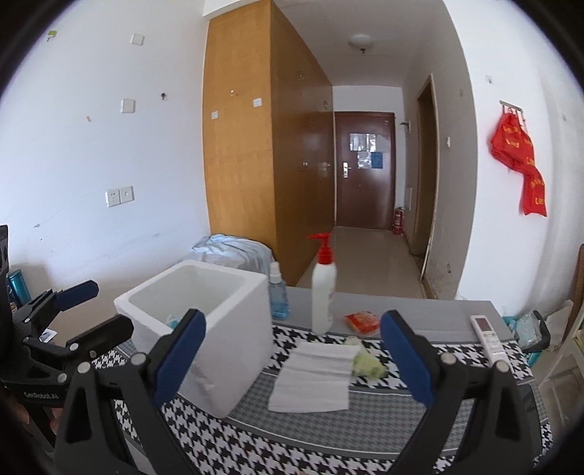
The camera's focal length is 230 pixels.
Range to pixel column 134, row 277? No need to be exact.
1078 mm
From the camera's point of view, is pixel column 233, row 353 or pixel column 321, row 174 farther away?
Pixel column 321, row 174
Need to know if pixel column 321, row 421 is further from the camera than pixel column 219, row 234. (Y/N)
N
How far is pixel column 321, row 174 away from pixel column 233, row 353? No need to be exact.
2693 mm
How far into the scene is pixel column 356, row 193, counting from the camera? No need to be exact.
3637 mm
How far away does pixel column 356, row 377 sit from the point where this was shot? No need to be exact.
312 mm
